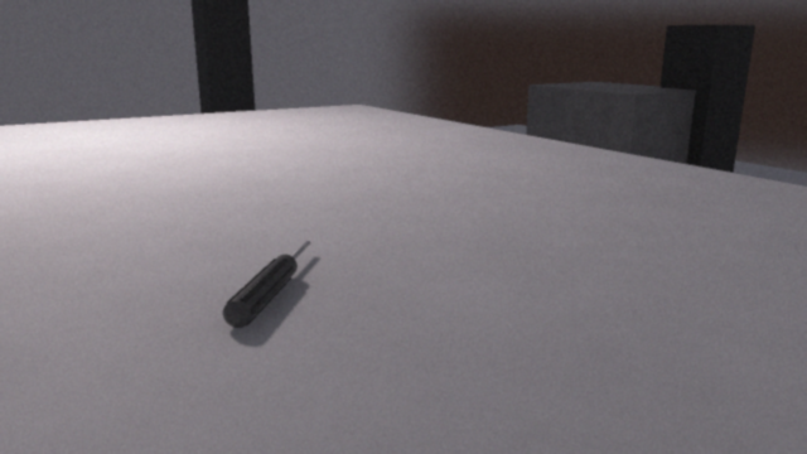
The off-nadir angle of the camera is 73°.
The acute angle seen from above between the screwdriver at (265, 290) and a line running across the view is 81°.
